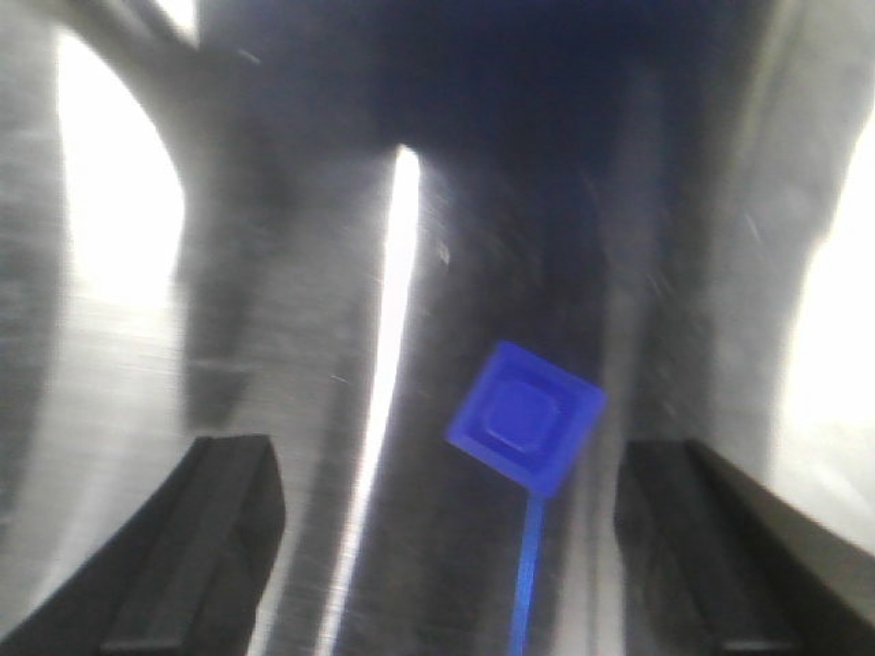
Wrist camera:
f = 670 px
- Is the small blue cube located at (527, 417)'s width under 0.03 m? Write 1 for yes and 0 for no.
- 0
